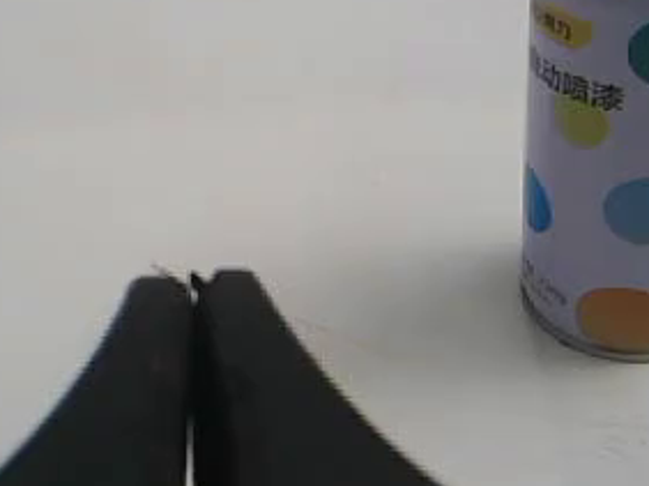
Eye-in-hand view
the point at (631, 102) depth: 305 mm
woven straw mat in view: no
dist the point at (424, 81) to the point at (426, 123): 32 mm
the can/the point at (357, 261) farther from lens: the point at (357, 261)
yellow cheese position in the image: no yellow cheese in this image
